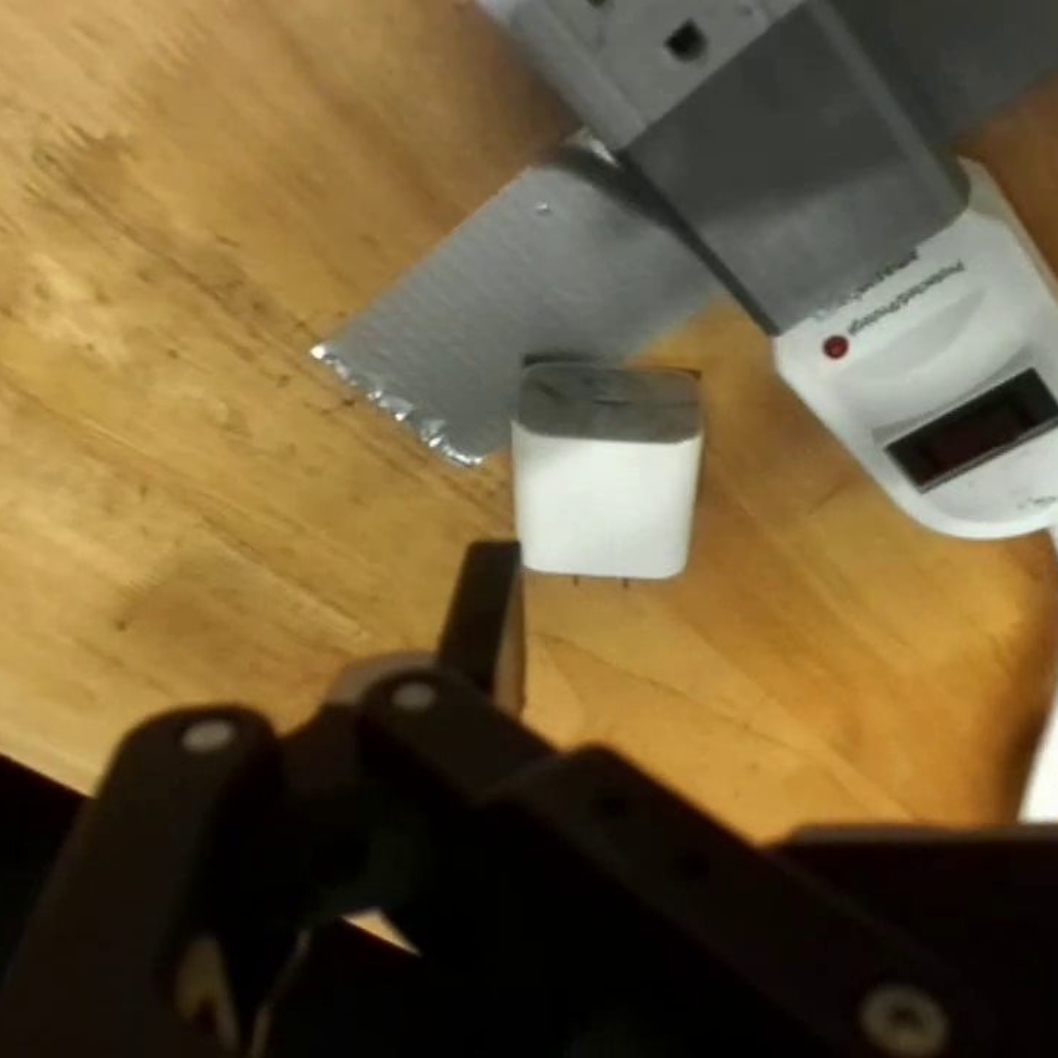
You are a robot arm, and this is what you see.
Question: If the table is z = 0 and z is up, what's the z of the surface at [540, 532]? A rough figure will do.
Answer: 3 centimetres

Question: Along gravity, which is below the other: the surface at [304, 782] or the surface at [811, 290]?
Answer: the surface at [811, 290]

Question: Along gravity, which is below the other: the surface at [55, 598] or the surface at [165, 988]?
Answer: the surface at [55, 598]

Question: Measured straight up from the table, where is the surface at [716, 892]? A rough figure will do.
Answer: 17 centimetres

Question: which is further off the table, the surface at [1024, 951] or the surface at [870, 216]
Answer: the surface at [1024, 951]

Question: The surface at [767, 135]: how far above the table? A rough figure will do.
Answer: 3 centimetres

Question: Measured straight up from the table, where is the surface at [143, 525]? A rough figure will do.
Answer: 0 centimetres

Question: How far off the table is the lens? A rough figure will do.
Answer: 21 centimetres

